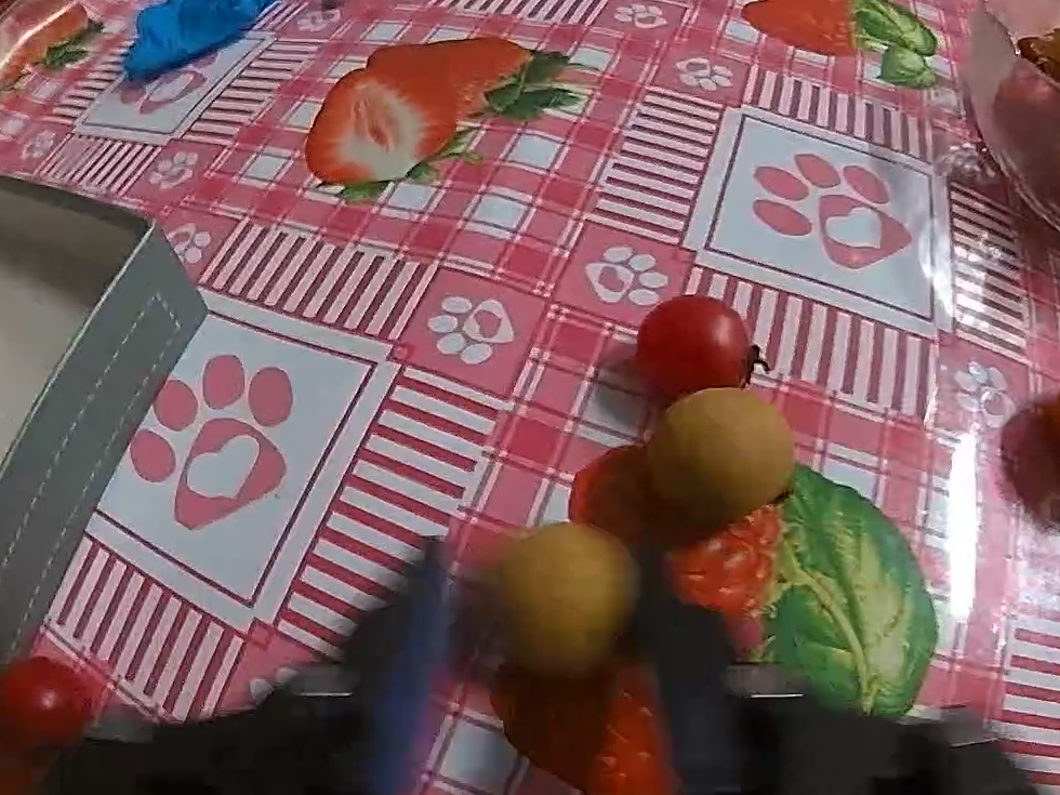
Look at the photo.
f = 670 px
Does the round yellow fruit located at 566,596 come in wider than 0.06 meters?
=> No.
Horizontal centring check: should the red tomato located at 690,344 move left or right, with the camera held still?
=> Left.
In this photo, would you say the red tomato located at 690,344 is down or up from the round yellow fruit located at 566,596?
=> Up.
